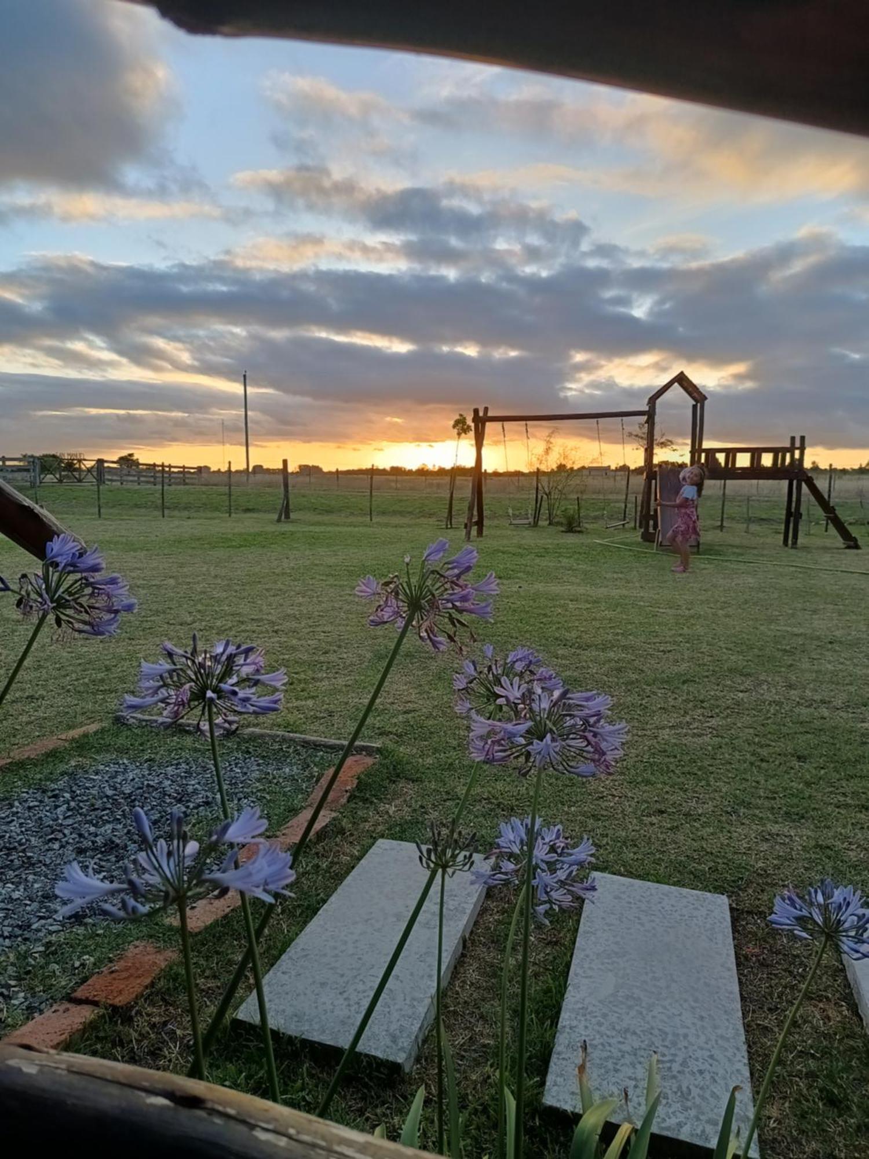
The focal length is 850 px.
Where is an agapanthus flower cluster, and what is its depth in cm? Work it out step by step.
Location: (182, 868)
Edges: (54, 891), (288, 854)
Apparent size = √((288 − 54)² + (891 − 854)²) = 237 px
True size ≈ 19.3 cm
Depth = focal length × true size ÷ apparent size = 850 × 19.3 ÷ 237 = 69.2 cm
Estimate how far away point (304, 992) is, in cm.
172.1
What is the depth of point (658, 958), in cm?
182.2
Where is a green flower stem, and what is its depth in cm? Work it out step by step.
Location: (303, 838)
Edges: (206, 1057), (411, 612)
Apparent size = √((411 − 206)² + (1057 − 612)²) = 490 px
True size ≈ 47.5 cm
Depth = focal length × true size ÷ apparent size = 850 × 47.5 ÷ 490 = 82.4 cm
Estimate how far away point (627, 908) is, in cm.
200.5
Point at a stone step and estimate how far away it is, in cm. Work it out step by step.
Location: (361, 958)
Edges: (296, 1035), (477, 856)
Apparent size = √((477 − 296)² + (1035 − 856)²) = 255 px
True size ≈ 53.7 cm
Depth = focal length × true size ÷ apparent size = 850 × 53.7 ÷ 255 = 179.0 cm
